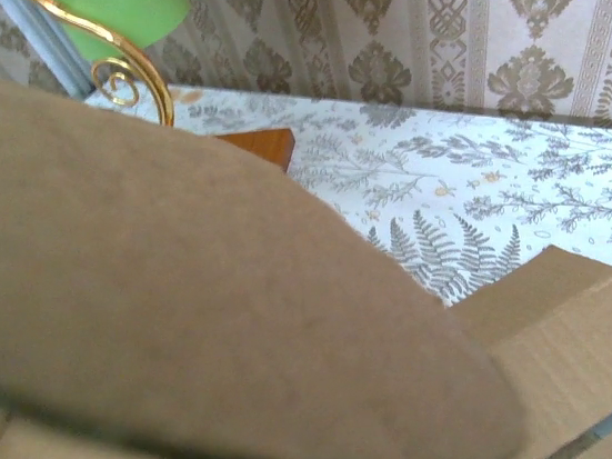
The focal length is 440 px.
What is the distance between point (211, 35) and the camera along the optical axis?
514mm

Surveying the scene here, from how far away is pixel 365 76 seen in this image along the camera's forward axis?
0.448 m

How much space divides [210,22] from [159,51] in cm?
11.8

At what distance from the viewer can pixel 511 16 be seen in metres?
0.336

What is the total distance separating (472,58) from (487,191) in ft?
0.418

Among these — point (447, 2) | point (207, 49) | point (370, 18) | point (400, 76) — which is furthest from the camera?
point (207, 49)

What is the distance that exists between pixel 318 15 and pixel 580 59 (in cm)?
23.5

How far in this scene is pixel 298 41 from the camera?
0.459 m

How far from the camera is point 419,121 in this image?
1.354ft

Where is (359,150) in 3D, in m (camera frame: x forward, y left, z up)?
(0.408, -0.050, 0.074)

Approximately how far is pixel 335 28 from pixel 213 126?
0.569 ft

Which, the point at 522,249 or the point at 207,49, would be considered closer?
the point at 522,249

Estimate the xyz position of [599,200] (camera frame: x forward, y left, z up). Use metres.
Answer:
(0.304, -0.212, 0.021)

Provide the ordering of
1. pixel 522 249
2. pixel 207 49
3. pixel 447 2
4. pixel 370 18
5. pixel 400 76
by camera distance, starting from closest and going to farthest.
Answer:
1. pixel 522 249
2. pixel 447 2
3. pixel 370 18
4. pixel 400 76
5. pixel 207 49

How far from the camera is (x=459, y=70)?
39.2cm

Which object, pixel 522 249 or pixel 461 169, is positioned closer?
pixel 522 249

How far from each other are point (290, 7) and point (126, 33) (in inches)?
8.17

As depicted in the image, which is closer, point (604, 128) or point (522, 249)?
point (522, 249)

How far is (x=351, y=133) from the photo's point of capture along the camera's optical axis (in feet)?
1.403

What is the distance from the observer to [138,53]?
27.4 centimetres

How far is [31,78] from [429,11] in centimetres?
58.0

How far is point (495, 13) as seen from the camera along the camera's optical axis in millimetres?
341

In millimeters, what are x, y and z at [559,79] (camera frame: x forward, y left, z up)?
(352, -211, 125)
